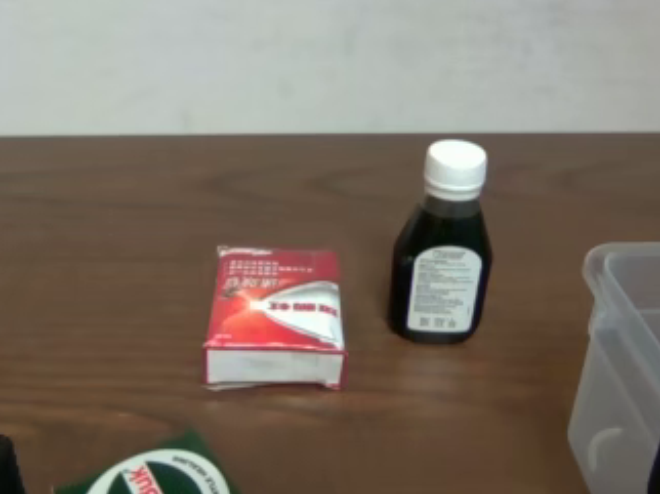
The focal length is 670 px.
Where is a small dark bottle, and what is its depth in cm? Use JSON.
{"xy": [441, 249], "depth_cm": 34.1}
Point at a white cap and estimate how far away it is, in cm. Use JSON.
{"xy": [454, 156], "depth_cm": 32.8}
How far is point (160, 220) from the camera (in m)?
0.478
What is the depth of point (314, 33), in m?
0.567
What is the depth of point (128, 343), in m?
0.364
